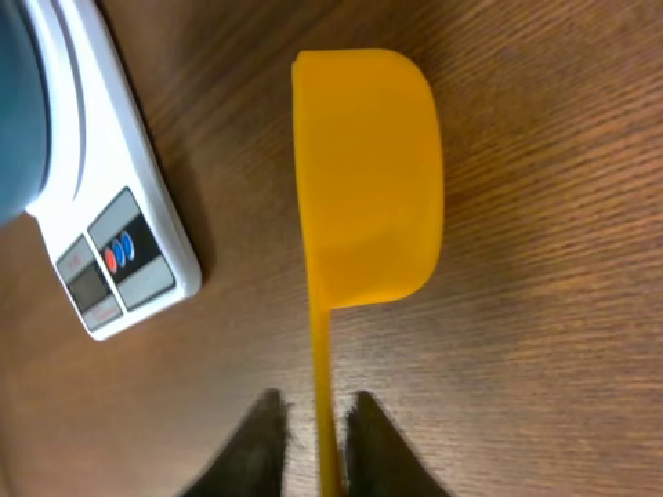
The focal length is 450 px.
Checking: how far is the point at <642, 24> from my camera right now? 9.9 centimeters.
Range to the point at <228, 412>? 24.5 centimeters.
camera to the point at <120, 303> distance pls 26.8 centimeters.
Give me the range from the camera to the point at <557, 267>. 12.1 centimeters.
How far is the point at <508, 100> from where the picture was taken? 12.0 centimeters.
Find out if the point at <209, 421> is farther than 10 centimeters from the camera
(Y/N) Y.
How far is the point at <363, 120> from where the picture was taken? 10.2 centimeters.
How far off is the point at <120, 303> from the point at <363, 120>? 22.3 centimeters.
